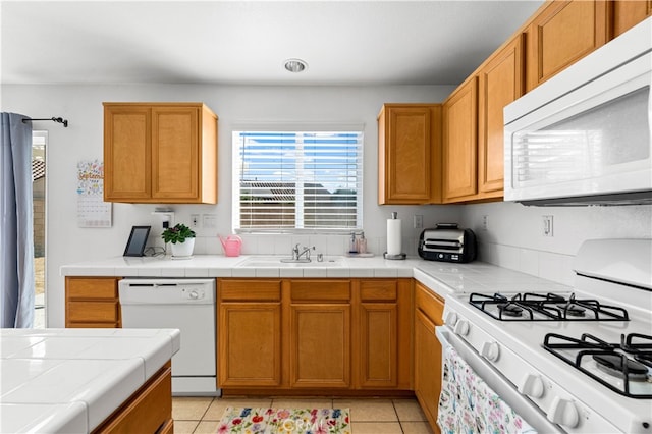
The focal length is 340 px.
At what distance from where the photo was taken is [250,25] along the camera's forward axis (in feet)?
6.79

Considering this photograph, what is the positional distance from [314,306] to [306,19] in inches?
70.7

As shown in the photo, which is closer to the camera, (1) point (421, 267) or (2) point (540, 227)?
(2) point (540, 227)

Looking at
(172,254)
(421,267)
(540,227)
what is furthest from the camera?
(172,254)

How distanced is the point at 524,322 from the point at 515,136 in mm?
733

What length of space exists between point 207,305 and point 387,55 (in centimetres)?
217

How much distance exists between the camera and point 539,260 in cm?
188

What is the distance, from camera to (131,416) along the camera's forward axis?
0.73 meters

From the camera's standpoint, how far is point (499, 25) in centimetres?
209

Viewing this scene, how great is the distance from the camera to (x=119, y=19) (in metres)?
2.04

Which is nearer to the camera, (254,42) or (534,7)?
(534,7)

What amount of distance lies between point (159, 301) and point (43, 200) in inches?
70.2

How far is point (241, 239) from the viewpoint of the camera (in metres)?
2.99

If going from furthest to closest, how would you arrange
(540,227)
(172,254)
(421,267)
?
(172,254) → (421,267) → (540,227)

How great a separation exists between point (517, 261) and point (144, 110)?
290 cm

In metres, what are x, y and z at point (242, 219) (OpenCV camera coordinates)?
(-0.76, 0.02, 3.06)

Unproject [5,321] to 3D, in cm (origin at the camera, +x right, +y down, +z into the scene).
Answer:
(-268, 87, 281)

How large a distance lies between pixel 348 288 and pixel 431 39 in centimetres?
176

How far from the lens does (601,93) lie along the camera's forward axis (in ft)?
3.06

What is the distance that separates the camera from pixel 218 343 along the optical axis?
7.47 ft

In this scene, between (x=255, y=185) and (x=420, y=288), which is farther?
(x=255, y=185)

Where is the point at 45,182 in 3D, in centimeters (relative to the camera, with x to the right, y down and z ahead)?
(-250, -30, 299)

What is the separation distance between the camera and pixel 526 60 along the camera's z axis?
1.56 metres
